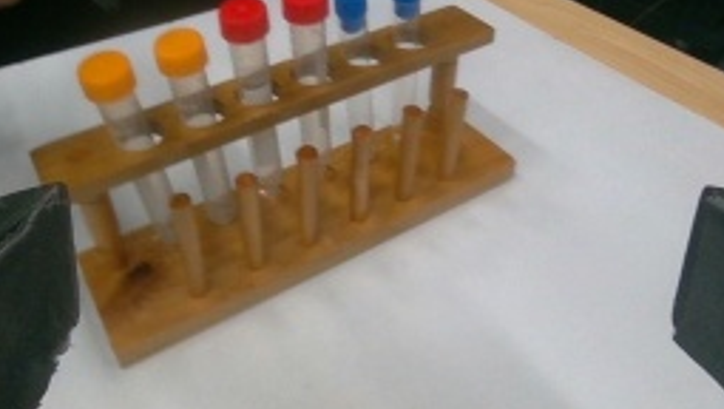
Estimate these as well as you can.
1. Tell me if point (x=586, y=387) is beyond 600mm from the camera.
no
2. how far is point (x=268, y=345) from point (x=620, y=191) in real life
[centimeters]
about 22.1cm
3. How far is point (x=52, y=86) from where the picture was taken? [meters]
about 0.438m
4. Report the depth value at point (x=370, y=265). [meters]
about 0.325m
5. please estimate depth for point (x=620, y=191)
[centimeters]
about 37.0cm
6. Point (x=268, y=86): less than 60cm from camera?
yes
